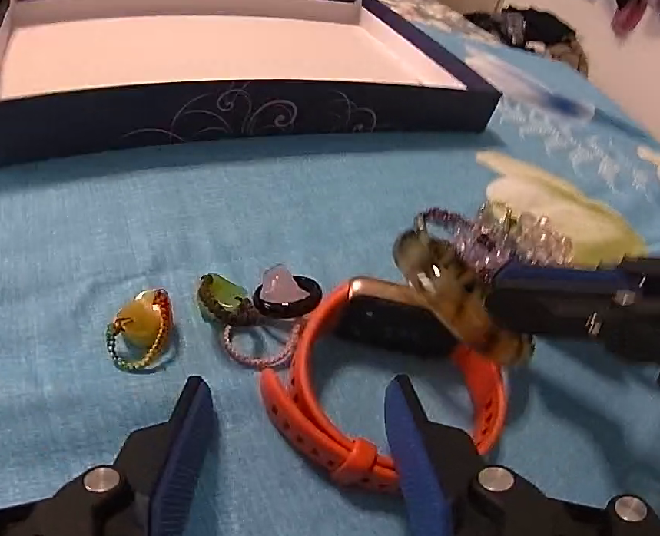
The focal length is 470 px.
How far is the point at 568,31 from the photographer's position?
1.484 meters

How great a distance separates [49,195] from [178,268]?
0.063m

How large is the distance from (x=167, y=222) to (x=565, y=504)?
15.0 centimetres

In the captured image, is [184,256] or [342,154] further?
[342,154]

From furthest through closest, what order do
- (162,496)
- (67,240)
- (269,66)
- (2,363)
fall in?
(269,66) > (67,240) > (2,363) > (162,496)

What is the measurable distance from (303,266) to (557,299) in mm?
87

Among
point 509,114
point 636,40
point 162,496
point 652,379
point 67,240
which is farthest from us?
point 636,40

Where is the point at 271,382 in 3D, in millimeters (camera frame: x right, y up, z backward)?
(-15, -31, -123)

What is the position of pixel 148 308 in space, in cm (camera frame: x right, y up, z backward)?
(-5.2, -1.2, -12.8)

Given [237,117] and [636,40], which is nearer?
[237,117]

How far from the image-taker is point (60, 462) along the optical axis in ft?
0.317

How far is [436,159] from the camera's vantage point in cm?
24.8

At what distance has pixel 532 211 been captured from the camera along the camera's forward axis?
0.791ft

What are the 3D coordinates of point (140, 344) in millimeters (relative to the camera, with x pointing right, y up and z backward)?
(-54, -22, -126)

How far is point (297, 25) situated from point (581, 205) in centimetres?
24.8

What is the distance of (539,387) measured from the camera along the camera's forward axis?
0.159 meters

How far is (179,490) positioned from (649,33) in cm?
187.4

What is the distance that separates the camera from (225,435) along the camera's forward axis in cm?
11.7

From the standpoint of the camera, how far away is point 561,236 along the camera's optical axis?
23.2 cm

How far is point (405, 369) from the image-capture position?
14.9cm

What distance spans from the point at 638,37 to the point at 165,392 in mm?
1870

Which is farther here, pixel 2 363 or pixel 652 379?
pixel 652 379

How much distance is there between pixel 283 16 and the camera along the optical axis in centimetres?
35.0
